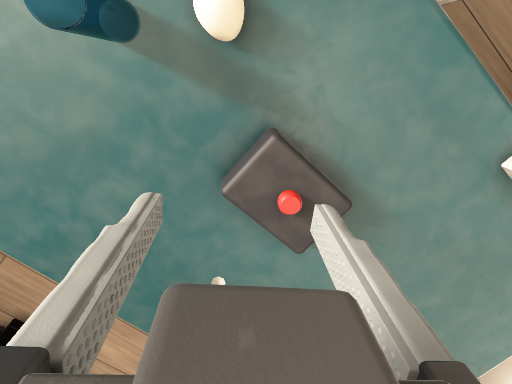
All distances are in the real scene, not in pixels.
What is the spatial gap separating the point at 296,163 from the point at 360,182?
0.120 m

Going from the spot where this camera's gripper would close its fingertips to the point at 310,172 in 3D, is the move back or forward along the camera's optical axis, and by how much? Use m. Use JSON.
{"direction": "forward", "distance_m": 0.195}

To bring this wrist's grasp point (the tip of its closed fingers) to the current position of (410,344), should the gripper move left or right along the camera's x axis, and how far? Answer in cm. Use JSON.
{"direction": "right", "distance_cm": 5.0}

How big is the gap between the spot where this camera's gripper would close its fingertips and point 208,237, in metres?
0.287

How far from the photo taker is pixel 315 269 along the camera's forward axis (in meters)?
0.476

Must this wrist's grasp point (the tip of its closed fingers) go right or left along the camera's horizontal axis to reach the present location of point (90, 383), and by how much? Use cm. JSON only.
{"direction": "left", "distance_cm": 2.0}

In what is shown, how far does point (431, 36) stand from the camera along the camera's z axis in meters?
0.361

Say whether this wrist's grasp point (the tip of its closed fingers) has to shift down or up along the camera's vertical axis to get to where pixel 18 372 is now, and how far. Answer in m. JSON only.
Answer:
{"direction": "down", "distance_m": 0.025}

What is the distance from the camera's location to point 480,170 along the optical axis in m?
0.429

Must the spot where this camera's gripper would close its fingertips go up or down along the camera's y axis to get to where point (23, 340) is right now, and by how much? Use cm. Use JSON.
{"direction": "down", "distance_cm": 2.3}

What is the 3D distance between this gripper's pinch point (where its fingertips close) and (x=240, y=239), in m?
0.286

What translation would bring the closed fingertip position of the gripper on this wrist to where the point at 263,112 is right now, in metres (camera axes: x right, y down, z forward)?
(0.018, -0.110, 0.215)

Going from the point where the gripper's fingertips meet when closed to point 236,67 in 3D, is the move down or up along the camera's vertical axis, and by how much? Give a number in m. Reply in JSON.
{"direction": "up", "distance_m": 0.157}

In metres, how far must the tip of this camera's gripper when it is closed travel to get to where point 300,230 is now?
0.235

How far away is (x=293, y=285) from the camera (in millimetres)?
485

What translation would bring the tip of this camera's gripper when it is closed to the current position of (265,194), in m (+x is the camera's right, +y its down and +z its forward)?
(0.021, -0.008, 0.202)

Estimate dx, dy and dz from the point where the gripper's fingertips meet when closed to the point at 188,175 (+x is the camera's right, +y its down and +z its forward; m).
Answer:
(-0.080, -0.033, 0.239)

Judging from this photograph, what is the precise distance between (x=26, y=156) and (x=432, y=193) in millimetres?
541

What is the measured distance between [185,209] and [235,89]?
0.173 meters

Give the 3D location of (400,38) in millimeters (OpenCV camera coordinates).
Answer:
(168, -179, 360)
